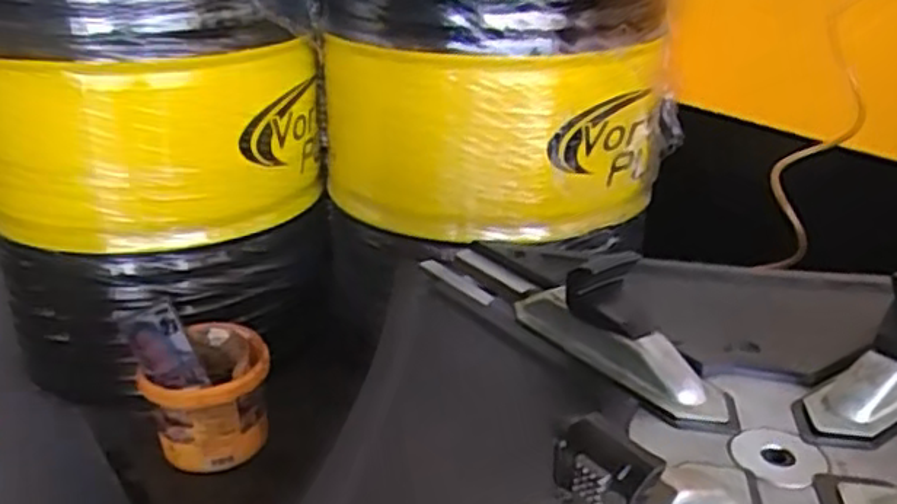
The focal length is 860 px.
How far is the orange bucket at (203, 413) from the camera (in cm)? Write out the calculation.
Opposite edges: (202, 323), (202, 473)
Physical size: about 22.0 cm
Apparent size = 473 - 323 = 150 px
Depth = focal length * physical size / apparent size = 860 * 22.0 / 150 = 126.1 cm
